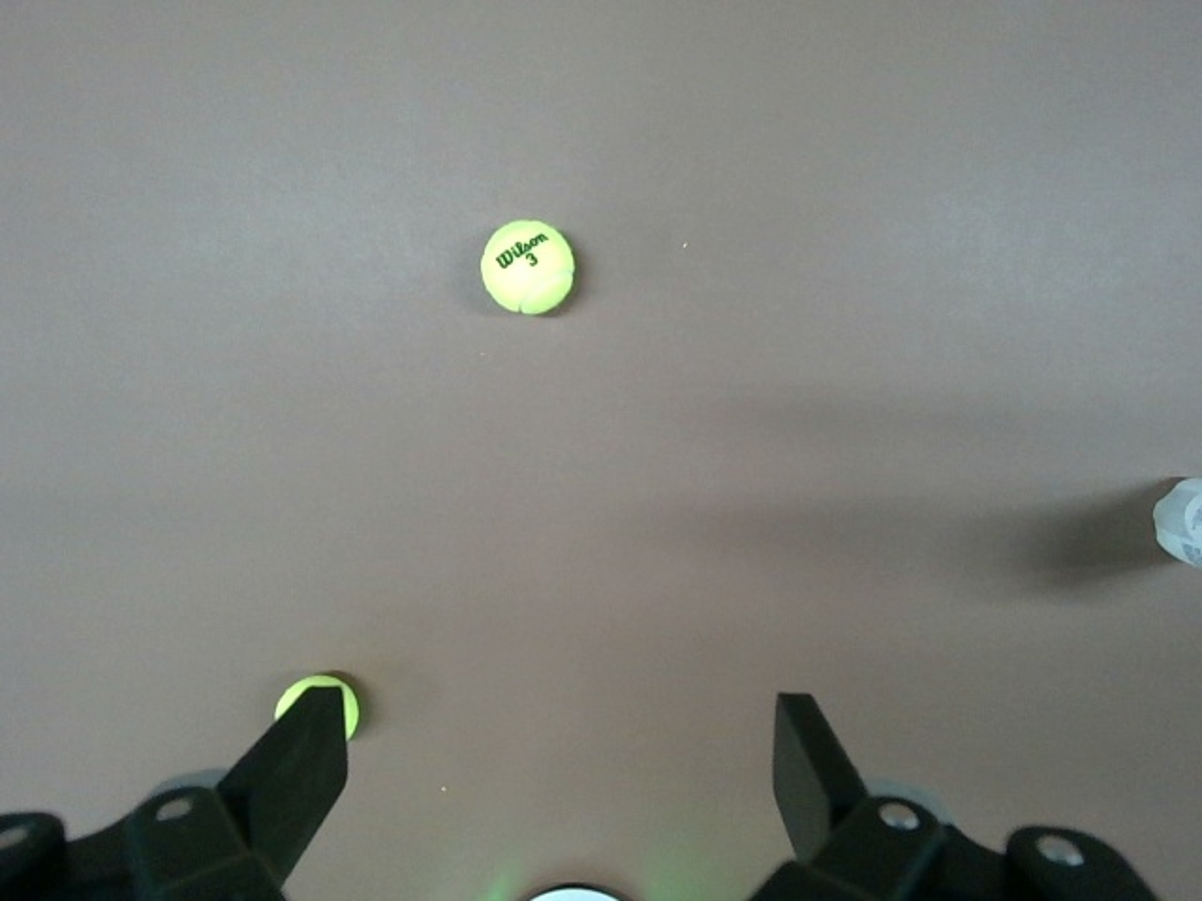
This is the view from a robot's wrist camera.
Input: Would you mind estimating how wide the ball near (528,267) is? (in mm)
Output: Maybe 67 mm.
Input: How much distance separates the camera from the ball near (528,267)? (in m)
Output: Its depth is about 0.519 m.
